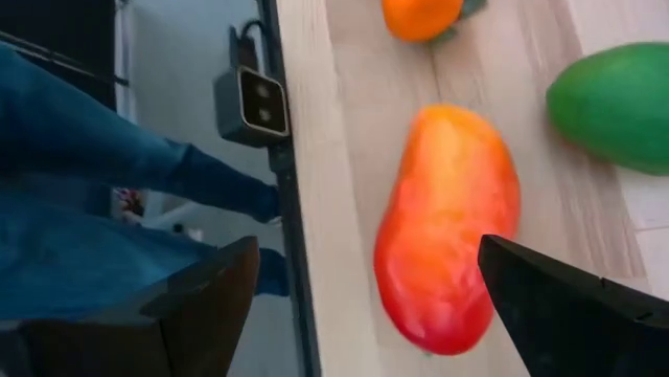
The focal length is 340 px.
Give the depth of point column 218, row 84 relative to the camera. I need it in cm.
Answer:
Relative to the camera, point column 218, row 84 sits at a depth of 22.7 cm.
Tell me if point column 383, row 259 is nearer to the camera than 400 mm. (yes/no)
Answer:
Yes.
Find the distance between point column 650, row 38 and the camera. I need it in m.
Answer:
Looking through the camera, point column 650, row 38 is about 0.158 m away.
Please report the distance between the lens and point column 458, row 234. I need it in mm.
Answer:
Along the camera's viewing axis, point column 458, row 234 is 142 mm out.
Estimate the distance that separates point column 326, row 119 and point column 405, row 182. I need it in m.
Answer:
A string stretched from point column 326, row 119 to point column 405, row 182 would measure 0.104 m.
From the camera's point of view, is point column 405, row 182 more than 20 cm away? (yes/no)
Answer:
No.
